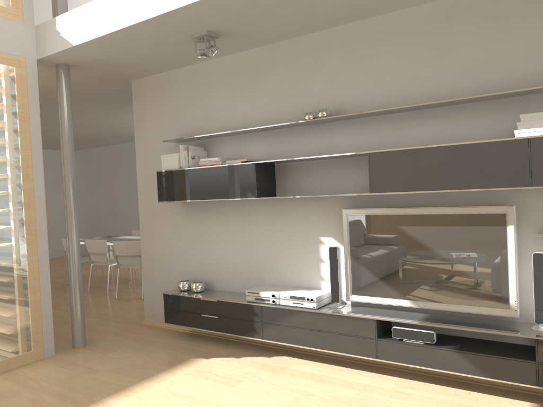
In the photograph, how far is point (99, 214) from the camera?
38.6ft

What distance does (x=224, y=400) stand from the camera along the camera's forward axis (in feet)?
10.5

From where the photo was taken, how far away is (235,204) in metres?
4.45

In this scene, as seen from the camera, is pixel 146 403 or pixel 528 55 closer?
pixel 528 55

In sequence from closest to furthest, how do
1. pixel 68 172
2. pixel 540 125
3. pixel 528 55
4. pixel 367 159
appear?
pixel 540 125, pixel 528 55, pixel 367 159, pixel 68 172

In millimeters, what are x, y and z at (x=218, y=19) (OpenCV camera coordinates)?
(-391, -1364, 3482)

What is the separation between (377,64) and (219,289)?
8.31ft

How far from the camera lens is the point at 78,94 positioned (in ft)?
18.7

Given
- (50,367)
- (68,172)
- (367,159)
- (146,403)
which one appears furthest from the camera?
(68,172)

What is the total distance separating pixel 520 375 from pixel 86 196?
11179 millimetres

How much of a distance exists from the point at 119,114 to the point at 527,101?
582cm

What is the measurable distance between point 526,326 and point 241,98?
115 inches

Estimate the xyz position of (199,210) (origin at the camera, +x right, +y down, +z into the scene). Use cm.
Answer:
(-72, 7, 471)

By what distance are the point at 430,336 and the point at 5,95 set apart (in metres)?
3.91

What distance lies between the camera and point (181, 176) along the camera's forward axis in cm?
441

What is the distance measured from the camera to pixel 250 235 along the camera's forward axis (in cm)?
436

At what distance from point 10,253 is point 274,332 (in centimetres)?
235

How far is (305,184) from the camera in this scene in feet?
13.1

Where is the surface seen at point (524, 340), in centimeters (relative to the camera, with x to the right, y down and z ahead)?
(168, 91, 312)

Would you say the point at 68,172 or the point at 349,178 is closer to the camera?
the point at 349,178

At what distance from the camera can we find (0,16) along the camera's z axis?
400cm

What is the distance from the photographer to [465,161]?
118 inches

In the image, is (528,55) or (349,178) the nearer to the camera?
(528,55)
